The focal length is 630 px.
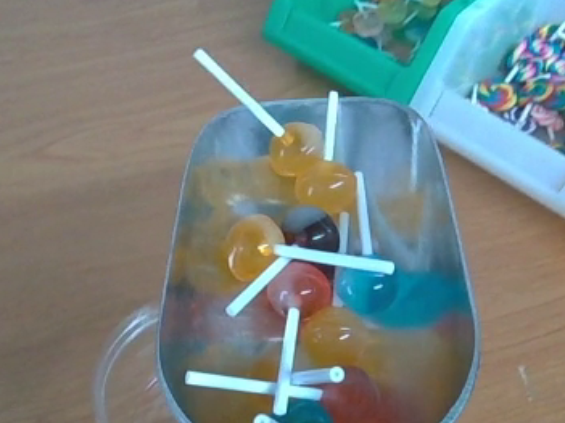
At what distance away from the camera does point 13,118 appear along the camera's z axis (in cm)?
44.1

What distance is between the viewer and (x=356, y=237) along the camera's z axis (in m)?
0.135

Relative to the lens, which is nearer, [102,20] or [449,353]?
[449,353]

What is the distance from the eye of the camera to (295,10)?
45.7 cm

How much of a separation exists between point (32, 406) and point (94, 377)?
0.032 meters

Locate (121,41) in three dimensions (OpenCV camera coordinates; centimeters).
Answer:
(-11.9, -12.5, 49.0)

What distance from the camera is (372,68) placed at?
0.416 meters

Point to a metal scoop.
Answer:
[446, 214]

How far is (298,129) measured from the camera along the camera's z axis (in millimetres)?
147

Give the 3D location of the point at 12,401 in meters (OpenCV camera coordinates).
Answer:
(-0.136, 0.096, 0.315)

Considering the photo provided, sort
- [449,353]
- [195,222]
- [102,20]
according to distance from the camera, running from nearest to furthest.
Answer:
[449,353] < [195,222] < [102,20]

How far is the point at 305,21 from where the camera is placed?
450mm

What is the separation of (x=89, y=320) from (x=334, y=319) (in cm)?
25.2

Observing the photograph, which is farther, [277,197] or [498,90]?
[498,90]

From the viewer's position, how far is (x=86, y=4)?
1.702 ft

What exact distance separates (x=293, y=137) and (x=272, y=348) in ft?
0.163

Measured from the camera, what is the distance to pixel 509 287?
0.351m

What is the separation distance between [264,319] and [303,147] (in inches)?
1.63
